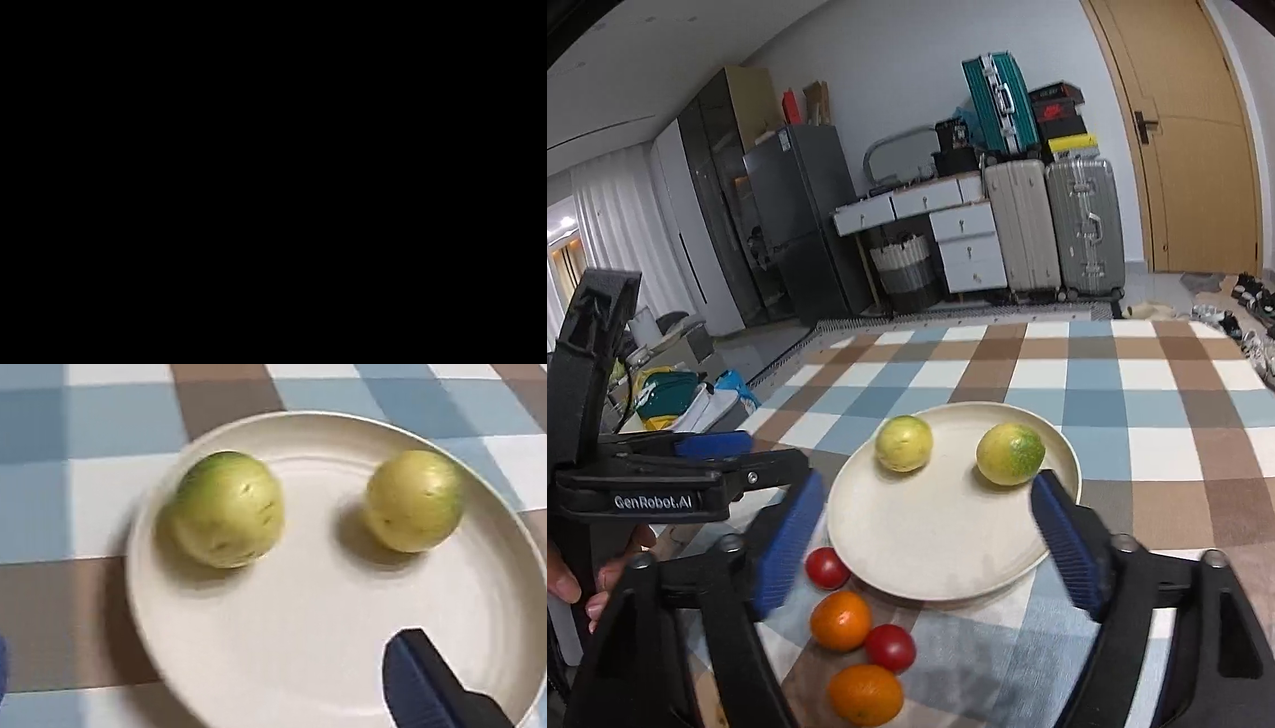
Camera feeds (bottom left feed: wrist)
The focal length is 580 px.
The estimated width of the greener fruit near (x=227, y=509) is 0.047 metres.
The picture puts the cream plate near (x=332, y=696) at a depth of 0.218 metres.
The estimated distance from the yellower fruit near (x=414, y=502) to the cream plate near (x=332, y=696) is 0.095 metres.
